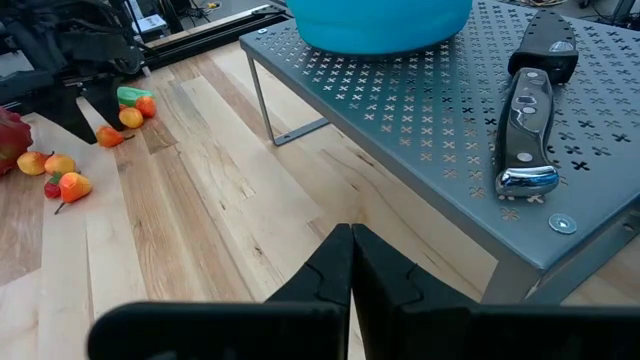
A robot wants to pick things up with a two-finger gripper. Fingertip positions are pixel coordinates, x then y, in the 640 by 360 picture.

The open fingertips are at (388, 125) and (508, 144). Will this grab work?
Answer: No

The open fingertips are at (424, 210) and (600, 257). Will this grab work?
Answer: No

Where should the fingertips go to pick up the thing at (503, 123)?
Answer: [[474, 124], [575, 136]]

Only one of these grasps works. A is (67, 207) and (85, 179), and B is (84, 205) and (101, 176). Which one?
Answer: A

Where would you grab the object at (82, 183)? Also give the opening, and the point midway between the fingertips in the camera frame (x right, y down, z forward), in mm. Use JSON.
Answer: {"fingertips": [[55, 206], [99, 179]], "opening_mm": 54, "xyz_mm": [-292, 13, 387]}

